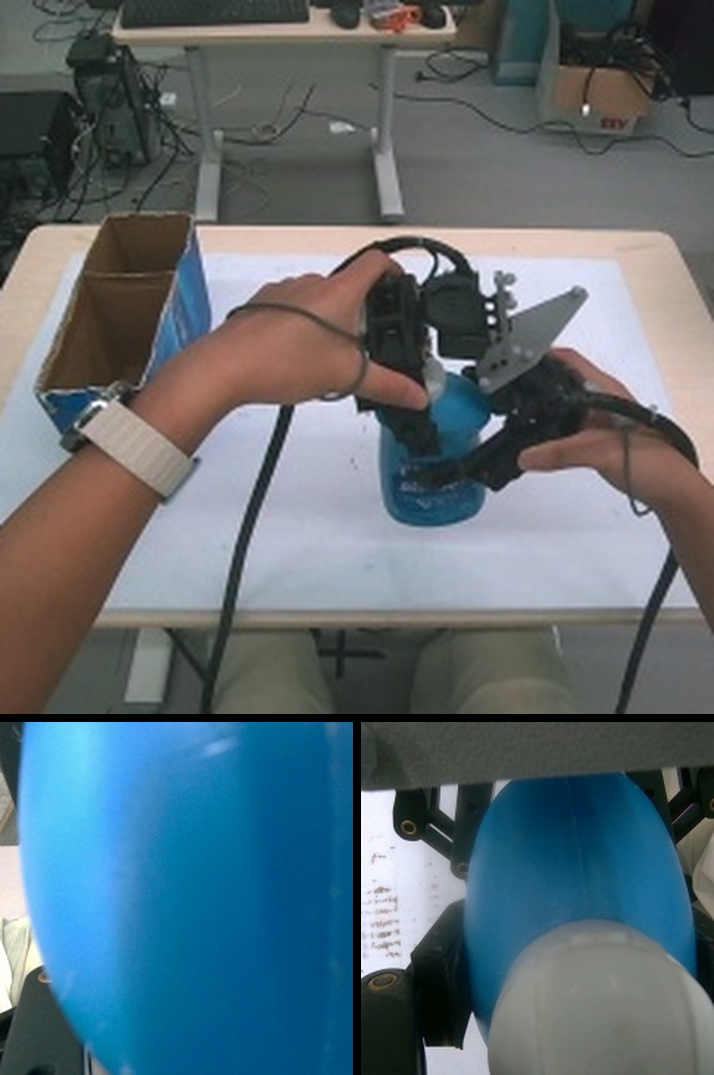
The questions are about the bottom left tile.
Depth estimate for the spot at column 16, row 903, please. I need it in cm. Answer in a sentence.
The range from the camera to the spot at column 16, row 903 is 104.8 cm.

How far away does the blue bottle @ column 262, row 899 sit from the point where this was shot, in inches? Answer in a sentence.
The distance from the camera to the blue bottle @ column 262, row 899 is 1.8 in.

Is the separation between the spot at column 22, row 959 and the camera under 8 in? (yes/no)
No

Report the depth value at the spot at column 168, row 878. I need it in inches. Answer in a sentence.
The spot at column 168, row 878 has a depth from the camera of 1.9 in.

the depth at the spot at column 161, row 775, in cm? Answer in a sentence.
Seen from the camera, the spot at column 161, row 775 lies at a depth of 4.7 cm.

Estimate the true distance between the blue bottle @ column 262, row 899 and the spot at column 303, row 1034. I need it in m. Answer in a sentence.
The segment joining the blue bottle @ column 262, row 899 and the spot at column 303, row 1034 has a length of 0.024 m.

